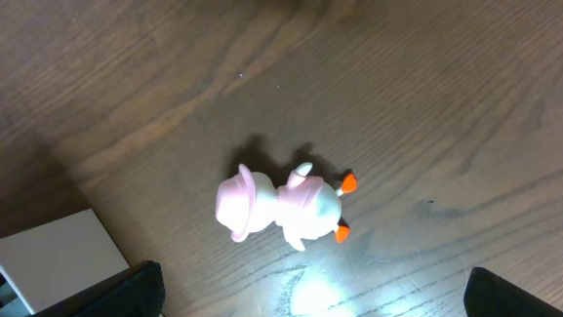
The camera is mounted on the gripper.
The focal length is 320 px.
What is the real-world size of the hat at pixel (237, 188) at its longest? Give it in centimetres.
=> It comes to about 5.5 cm.
